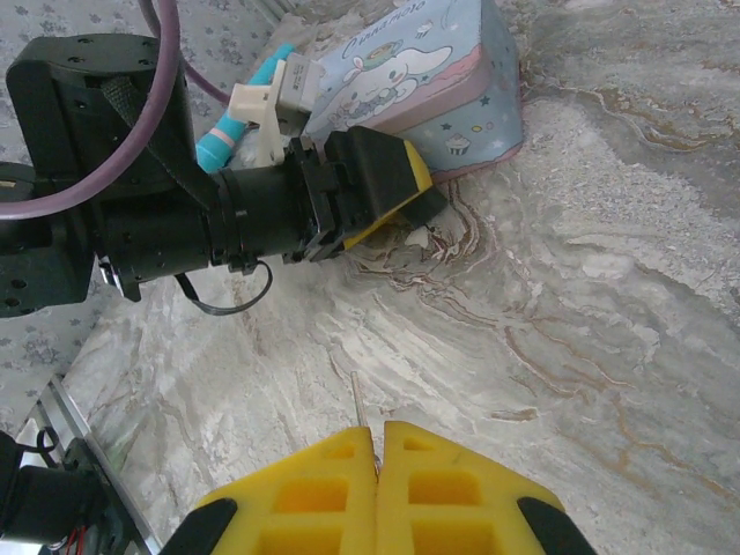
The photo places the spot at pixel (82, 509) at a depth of 41.8 cm.
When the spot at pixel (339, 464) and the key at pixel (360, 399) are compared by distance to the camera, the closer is the spot at pixel (339, 464).
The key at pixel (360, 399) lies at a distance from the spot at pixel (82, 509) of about 32.0 cm.
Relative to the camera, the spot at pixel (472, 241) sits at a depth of 30.1 cm.
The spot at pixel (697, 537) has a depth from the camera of 16.9 cm.
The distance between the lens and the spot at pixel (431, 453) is 7.7 cm.
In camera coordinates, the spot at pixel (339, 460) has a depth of 7.5 cm.
